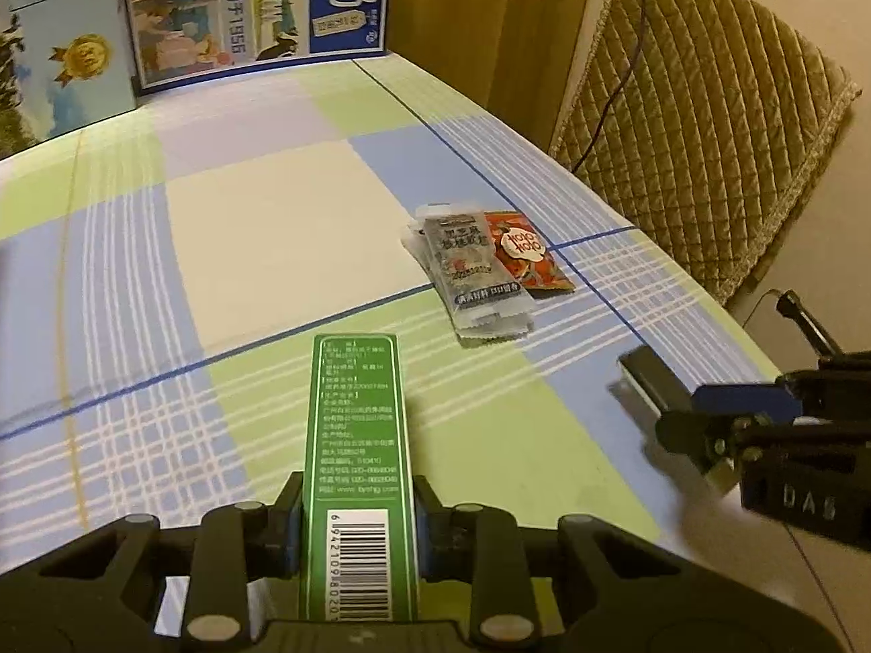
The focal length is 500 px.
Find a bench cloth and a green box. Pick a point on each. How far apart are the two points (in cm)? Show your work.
Bench cloth: at (254, 240), depth ≈ 29.1 cm
Green box: at (362, 475), depth ≈ 13.5 cm
Gap in the image plane ≈ 12.3 cm
Depth gap = 29.1 − 13.5 = 15.6 cm
Total distance = √(gap in the image plane² + depth gap²) = √(12.3² + 15.6²) = 19.9 cm
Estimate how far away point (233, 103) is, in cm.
41.2
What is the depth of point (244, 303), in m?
0.261
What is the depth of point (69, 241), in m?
0.289
